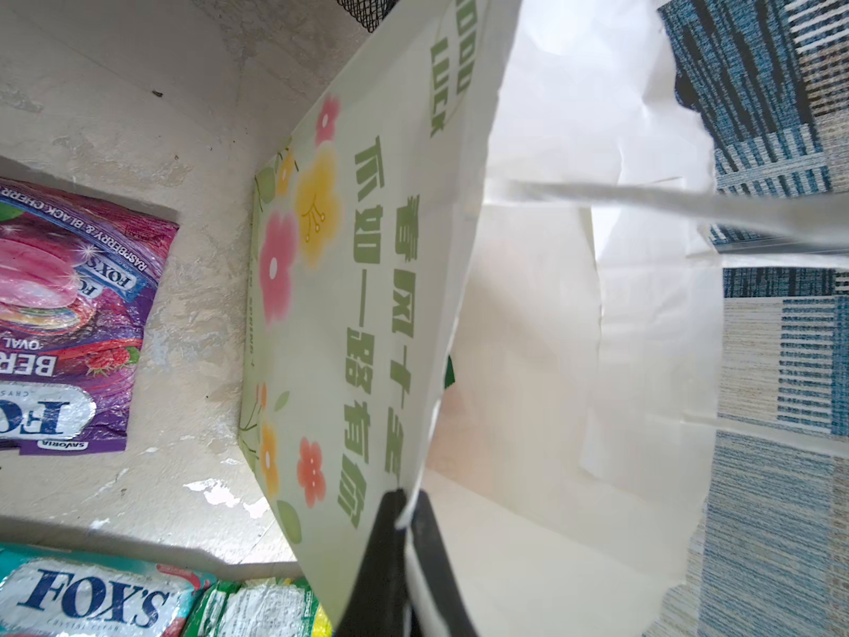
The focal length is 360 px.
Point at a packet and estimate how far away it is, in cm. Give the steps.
Position in the image: (40, 264)
Opposite edges: (46, 188), (46, 453)
Apparent size = 453 - 188 = 265 px
Physical size ≈ 15.0 cm
Distance from the camera = focal length * physical size / apparent size = 360 * 15.0 / 265 = 20.4 cm
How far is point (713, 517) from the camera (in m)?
0.66
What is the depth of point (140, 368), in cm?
25.4
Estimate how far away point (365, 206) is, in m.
0.12
